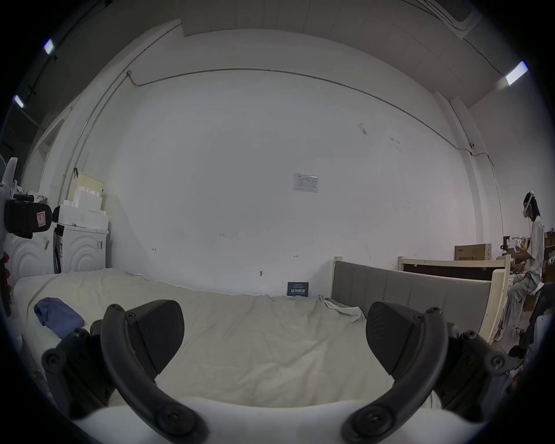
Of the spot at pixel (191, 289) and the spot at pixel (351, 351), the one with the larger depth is the spot at pixel (191, 289).
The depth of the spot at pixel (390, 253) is 4.7 ft.
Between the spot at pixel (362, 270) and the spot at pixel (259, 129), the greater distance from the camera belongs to the spot at pixel (259, 129).
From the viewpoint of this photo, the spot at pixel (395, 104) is 6.0 ft away.
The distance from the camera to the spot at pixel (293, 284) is 4.2 ft.
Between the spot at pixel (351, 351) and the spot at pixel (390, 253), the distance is 4.4 ft.
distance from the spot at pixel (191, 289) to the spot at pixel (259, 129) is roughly 5.1 ft
